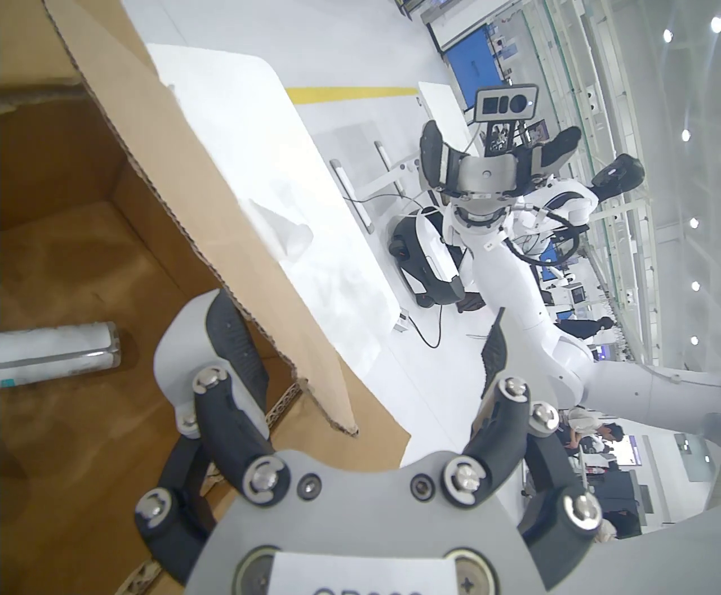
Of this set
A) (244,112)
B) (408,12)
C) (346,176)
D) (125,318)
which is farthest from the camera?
(408,12)

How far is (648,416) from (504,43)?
21.967ft

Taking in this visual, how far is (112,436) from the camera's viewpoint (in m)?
0.217

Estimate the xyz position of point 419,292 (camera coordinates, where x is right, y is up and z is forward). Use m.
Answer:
(0.416, 0.046, 2.069)

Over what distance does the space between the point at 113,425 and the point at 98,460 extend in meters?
0.028

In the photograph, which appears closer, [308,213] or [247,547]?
[247,547]

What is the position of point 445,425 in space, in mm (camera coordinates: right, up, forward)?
(623, -997, 2079)

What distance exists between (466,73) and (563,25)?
1.790m

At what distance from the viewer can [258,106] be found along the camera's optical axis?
45.3 cm

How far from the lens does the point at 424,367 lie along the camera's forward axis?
202.2 centimetres

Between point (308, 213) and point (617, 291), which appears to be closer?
point (308, 213)

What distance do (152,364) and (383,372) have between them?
1.461m

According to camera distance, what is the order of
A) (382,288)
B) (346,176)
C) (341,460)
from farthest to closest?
(346,176) → (382,288) → (341,460)

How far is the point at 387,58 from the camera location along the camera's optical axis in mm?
2875

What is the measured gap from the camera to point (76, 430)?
20.0 centimetres

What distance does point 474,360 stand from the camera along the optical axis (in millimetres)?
2815

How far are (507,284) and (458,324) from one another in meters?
2.431

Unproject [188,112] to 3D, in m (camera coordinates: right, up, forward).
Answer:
(-0.242, 0.252, 0.349)

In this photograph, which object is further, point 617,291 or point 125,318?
point 617,291

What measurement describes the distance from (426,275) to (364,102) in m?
1.637

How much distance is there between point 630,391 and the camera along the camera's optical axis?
37.4cm

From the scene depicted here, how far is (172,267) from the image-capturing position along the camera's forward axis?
27.5cm

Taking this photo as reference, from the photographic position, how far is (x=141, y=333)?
9.92 inches
